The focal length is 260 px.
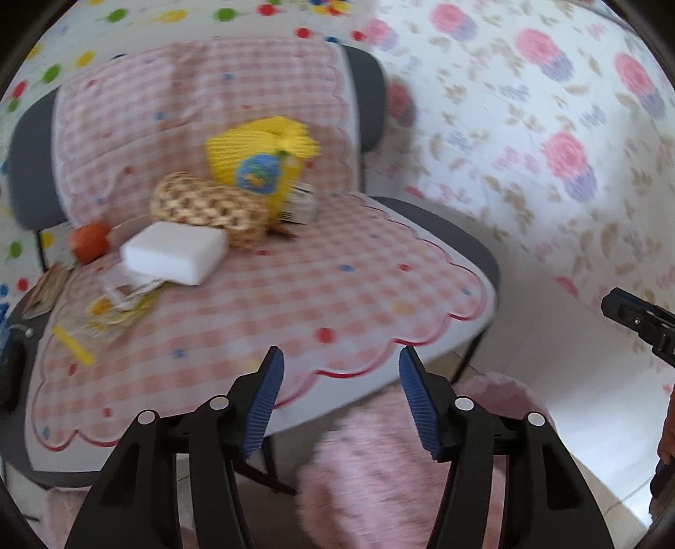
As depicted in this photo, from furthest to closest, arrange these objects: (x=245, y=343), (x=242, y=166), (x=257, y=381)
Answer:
(x=242, y=166)
(x=245, y=343)
(x=257, y=381)

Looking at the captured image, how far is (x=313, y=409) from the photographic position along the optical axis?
0.628ft

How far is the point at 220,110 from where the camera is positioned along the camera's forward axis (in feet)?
1.05

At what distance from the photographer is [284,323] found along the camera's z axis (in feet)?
0.72

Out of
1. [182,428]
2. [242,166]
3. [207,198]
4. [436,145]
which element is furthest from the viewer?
[436,145]

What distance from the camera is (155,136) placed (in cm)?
27.7

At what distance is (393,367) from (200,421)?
0.610ft

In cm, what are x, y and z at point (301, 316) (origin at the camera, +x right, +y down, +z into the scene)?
(-3.5, 2.6, 23.0)

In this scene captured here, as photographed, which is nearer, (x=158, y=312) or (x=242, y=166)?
(x=158, y=312)

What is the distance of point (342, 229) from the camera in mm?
387

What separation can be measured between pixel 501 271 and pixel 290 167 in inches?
22.09

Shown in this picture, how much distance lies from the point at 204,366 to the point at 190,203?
0.19 m

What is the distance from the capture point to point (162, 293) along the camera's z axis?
0.719 ft

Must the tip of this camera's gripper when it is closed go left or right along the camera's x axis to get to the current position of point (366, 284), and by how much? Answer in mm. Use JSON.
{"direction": "right", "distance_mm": 29}

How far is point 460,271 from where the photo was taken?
1.037 ft

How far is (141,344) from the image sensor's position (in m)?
0.17

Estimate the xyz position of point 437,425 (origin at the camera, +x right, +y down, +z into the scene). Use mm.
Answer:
(30, 42, 68)

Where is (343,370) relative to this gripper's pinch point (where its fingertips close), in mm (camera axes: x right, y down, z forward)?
(3, 34, 78)

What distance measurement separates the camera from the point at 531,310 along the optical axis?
1.751ft

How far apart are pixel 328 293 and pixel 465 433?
0.688 feet

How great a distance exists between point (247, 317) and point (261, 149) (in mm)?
237

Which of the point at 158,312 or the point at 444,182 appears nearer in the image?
the point at 158,312

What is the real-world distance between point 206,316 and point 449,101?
701 millimetres

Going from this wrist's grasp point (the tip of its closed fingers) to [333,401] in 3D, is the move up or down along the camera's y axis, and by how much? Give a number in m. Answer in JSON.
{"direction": "down", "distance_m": 0.058}

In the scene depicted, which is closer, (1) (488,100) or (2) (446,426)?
(2) (446,426)

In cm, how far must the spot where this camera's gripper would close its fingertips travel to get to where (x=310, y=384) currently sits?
8.2

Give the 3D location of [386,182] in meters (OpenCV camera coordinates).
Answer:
(0.148, -0.335, 0.776)
